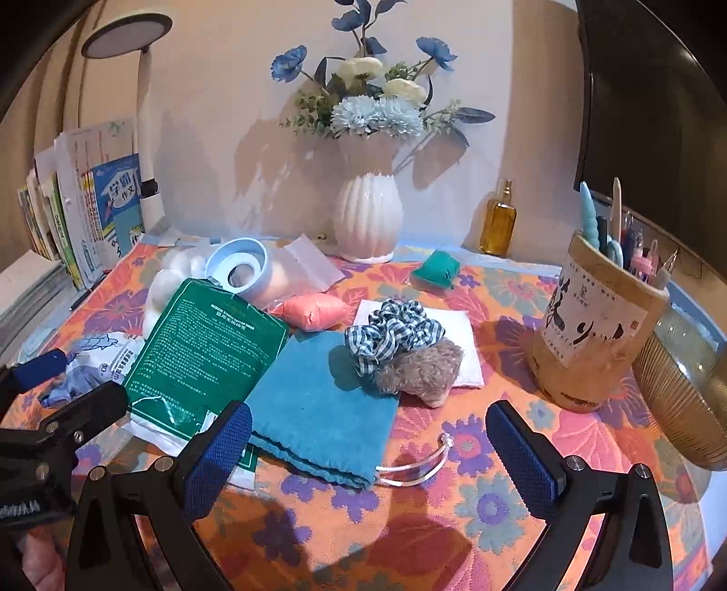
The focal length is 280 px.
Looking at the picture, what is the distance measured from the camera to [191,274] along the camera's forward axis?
198 mm

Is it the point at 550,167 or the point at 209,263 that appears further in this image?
the point at 550,167

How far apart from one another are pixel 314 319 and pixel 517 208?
1.337ft

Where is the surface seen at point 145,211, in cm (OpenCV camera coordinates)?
(-40.5, -20.3, 36.2)

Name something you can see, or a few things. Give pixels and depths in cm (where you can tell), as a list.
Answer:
- teal drawstring pouch (318, 409): 16.4 cm
- green packet (200, 350): 15.5 cm
- amber bottle (498, 223): 40.2 cm
- ribbed glass bowl (682, 387)
- checked scrunchie (391, 332): 17.8 cm
- brown fuzzy toy (423, 373): 16.6 cm

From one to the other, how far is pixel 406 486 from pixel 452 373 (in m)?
0.08

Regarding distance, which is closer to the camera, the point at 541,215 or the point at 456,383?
the point at 456,383

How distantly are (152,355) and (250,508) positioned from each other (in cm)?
10.3

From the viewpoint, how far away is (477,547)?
0.343ft

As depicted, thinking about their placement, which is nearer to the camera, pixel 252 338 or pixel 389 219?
pixel 252 338

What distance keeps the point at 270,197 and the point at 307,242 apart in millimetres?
191

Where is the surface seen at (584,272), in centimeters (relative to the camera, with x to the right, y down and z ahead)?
(14.7, -3.4, 14.5)

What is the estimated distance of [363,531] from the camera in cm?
11.6

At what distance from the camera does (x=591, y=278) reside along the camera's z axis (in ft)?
0.46

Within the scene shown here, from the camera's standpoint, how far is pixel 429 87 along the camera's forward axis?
10.81 inches

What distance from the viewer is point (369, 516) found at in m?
0.12

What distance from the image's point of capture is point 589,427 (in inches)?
6.29

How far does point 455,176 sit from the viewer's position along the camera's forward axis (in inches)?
15.35
